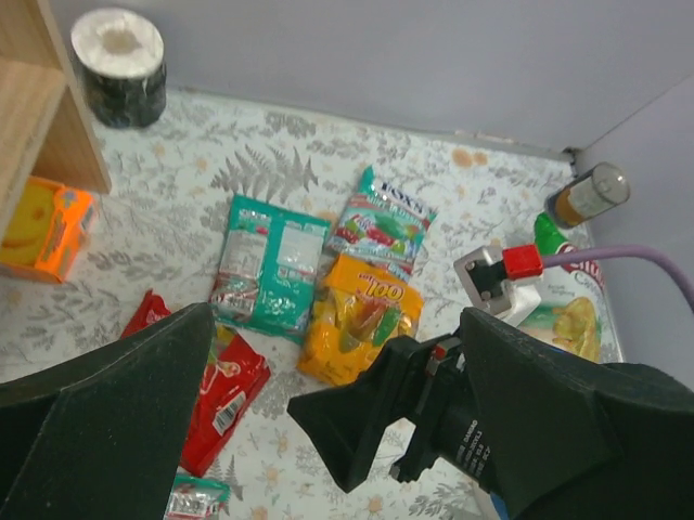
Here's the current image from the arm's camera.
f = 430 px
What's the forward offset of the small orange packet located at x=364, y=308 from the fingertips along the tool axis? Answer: 21.6 centimeters.
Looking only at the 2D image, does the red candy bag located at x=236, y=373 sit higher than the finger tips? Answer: No.
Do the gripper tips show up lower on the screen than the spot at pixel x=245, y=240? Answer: Yes.
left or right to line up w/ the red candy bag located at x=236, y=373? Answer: Left.
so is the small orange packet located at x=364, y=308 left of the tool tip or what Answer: No.
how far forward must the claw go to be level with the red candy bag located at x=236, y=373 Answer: 11.7 centimeters.
